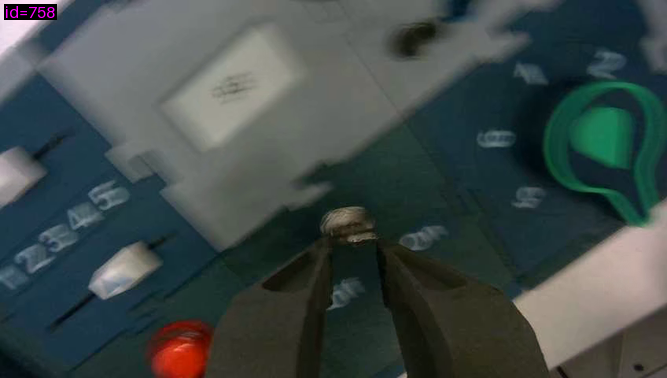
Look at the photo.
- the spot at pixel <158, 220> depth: 5.6 in
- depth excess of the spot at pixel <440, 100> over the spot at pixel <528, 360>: 2.7 in
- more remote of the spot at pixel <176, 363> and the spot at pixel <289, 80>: the spot at pixel <176, 363>
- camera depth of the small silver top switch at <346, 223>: 5.8 in
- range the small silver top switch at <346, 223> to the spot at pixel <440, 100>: 2.5 in
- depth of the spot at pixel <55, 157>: 5.2 in
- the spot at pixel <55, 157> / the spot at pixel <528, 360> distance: 6.7 in
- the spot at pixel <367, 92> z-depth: 5.3 in
